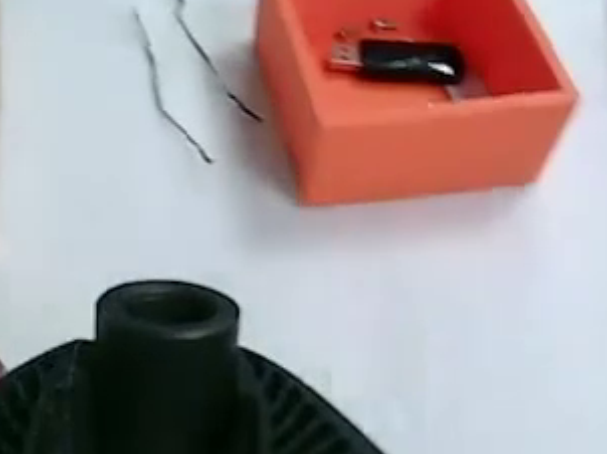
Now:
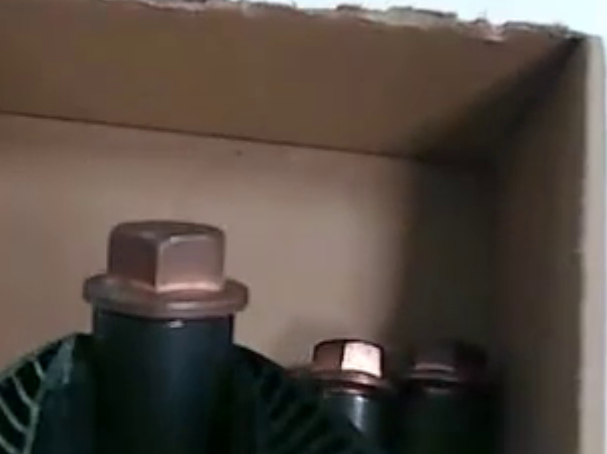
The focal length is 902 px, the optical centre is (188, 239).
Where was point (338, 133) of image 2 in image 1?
out of view
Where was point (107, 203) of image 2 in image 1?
out of view
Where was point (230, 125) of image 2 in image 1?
out of view
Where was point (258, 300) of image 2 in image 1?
out of view
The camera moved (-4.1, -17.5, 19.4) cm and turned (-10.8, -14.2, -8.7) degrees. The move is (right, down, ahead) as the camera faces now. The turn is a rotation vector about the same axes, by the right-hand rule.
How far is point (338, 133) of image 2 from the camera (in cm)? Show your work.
Match in image 1: out of view, so can't triangulate
Estimated depth: about 21.0 cm
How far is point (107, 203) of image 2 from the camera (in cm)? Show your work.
Match in image 1: out of view, so can't triangulate
Estimated depth: about 21.9 cm
